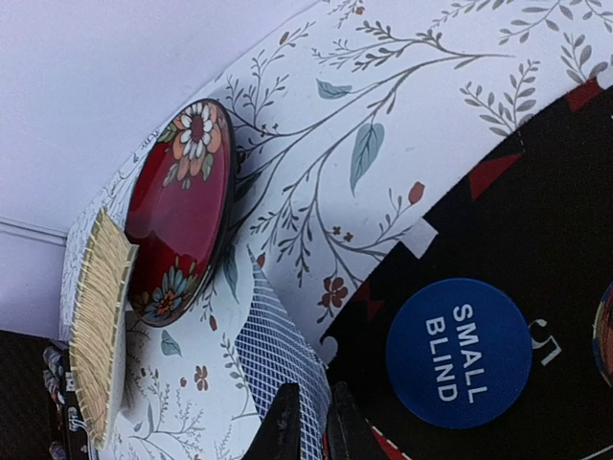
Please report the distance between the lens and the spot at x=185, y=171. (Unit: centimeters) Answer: 22.3 cm.
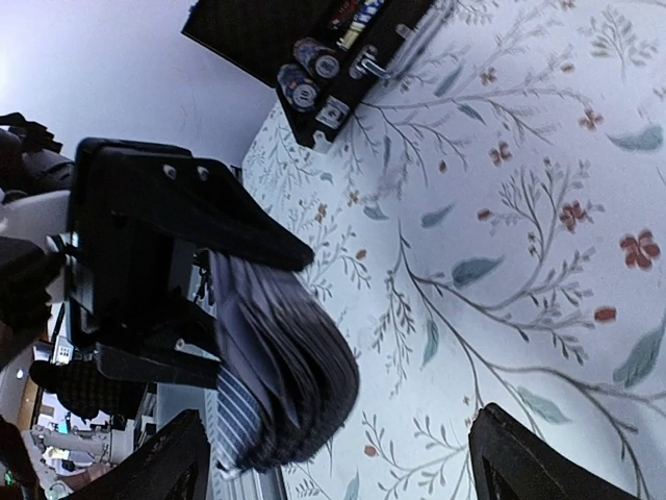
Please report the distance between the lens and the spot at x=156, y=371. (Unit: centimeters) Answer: 12.8 cm.
